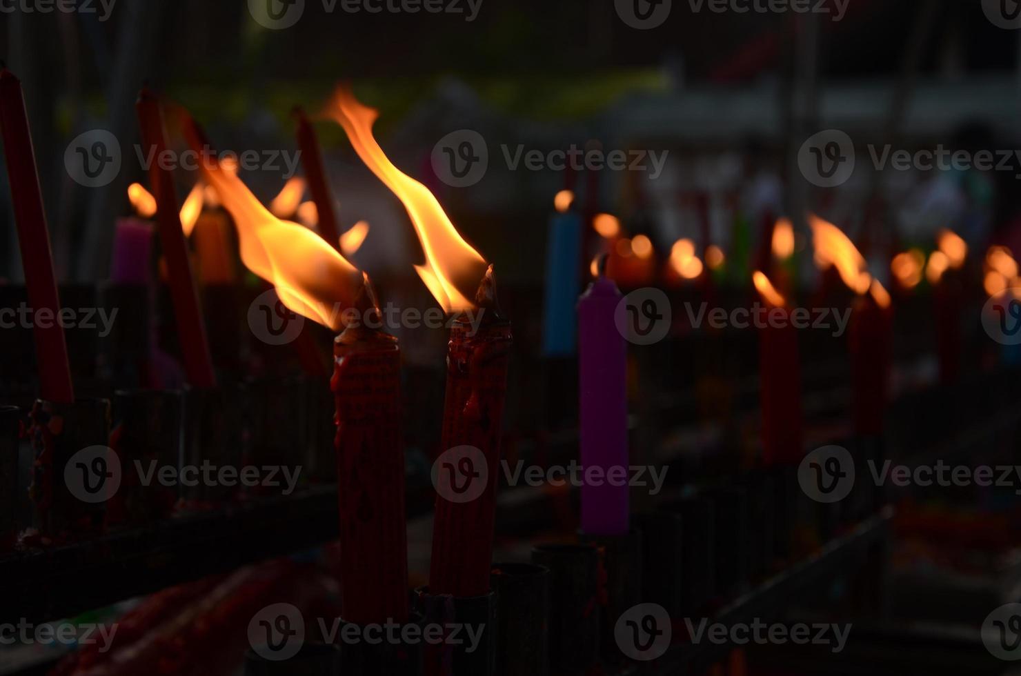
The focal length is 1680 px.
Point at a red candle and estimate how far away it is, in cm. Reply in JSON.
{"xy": [370, 472], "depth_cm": 61.0}
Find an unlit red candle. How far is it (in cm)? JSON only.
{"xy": [176, 249], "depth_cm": 81.1}
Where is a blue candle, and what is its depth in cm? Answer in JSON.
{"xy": [563, 280], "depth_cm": 126.7}
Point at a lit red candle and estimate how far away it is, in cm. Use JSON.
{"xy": [465, 361], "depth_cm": 63.4}
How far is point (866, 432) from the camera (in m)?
1.166
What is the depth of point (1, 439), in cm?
70.9
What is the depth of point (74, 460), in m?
0.742
